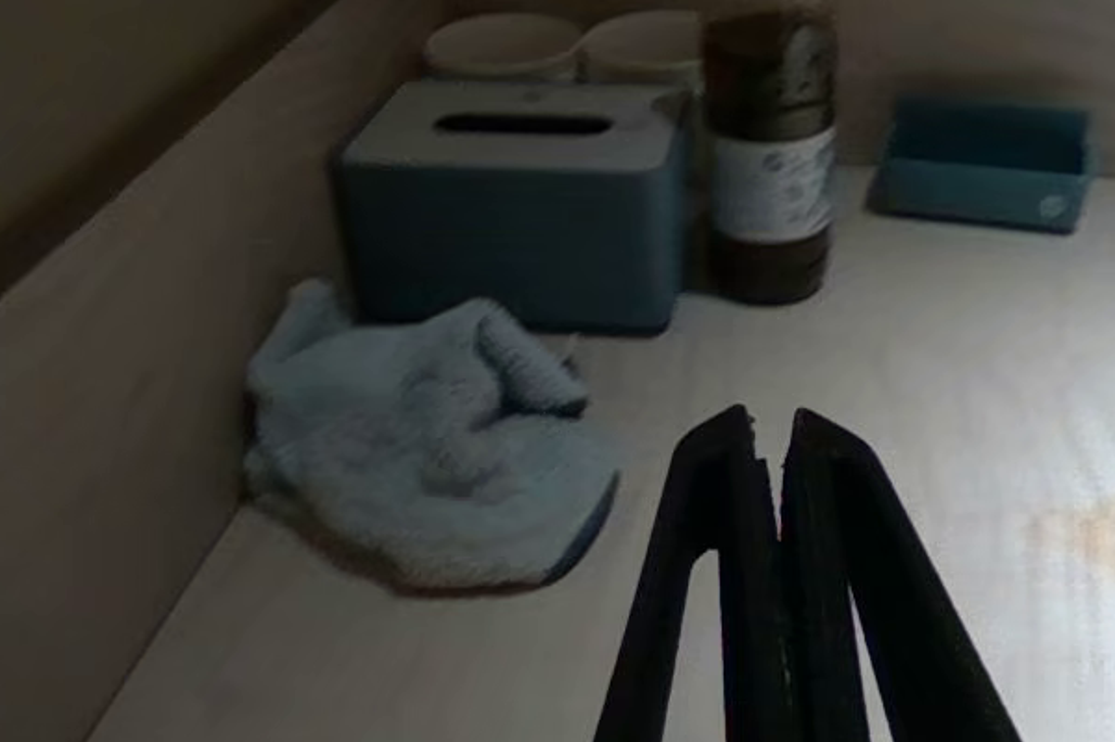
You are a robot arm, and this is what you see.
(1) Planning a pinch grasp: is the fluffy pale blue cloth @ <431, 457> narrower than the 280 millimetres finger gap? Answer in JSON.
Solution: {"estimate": true}
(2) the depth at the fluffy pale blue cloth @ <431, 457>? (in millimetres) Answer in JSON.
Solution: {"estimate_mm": 488}
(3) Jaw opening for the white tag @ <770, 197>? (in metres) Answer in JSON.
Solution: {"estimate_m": 0.055}
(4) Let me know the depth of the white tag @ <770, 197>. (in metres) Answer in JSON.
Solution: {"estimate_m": 0.578}
